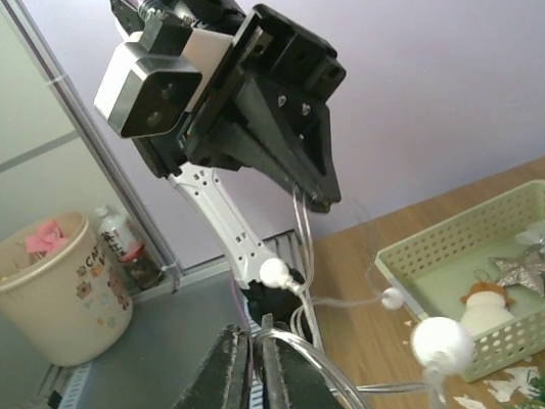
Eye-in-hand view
Estimate depth: the point at (x=104, y=230). In cm, please.
87.1
What distance is there between the point at (x=463, y=121) and the point at (x=87, y=345), in cm?
87.9
When you look at this picture and think about how far things are from the camera, which would you say is nearer, the point at (x=507, y=323) or the point at (x=104, y=229)?
point at (x=507, y=323)
between the point at (x=324, y=310) and the point at (x=463, y=121) which is further from camera
point at (x=463, y=121)
Find the distance between the point at (x=247, y=174) and the camera. In cm, please.
85.8
Distance of the point at (x=87, y=345) from the lens, in cm?
76.5
